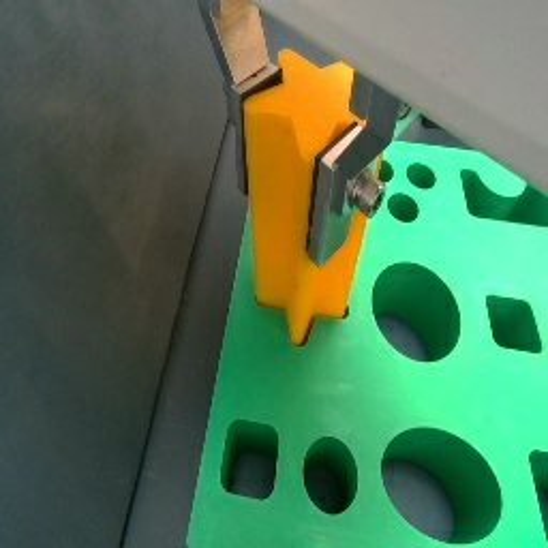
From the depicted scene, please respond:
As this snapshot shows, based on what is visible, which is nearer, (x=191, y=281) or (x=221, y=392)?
(x=221, y=392)

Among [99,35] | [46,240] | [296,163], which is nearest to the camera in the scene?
[296,163]

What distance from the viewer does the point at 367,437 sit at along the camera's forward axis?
170mm

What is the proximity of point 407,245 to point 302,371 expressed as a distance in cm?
10.0

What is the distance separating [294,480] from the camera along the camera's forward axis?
0.531 ft

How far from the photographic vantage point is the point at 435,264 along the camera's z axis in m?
0.217

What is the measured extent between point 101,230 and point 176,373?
9.0 centimetres

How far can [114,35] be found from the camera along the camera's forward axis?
0.268 meters

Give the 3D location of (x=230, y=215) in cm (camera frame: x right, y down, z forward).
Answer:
(-3.4, -4.2, 30.4)

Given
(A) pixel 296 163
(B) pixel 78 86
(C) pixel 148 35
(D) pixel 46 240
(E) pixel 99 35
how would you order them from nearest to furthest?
(A) pixel 296 163 → (D) pixel 46 240 → (B) pixel 78 86 → (E) pixel 99 35 → (C) pixel 148 35

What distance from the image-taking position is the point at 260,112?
126mm

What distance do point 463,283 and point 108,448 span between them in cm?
23.0

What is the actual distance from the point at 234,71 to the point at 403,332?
187mm

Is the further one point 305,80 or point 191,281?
point 191,281

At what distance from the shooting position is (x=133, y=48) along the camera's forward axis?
281 millimetres

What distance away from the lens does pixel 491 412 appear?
0.175 metres

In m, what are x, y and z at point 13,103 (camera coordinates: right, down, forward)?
(-0.152, -0.078, 0.199)

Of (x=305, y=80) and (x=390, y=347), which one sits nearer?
(x=305, y=80)

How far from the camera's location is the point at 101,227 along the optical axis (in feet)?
0.735

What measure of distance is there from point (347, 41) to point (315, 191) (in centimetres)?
5.4

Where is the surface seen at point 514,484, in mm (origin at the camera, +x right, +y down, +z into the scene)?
(119, 75, 160)

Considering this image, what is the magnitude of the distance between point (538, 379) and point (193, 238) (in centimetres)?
24.5

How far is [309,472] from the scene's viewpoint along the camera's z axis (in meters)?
0.204
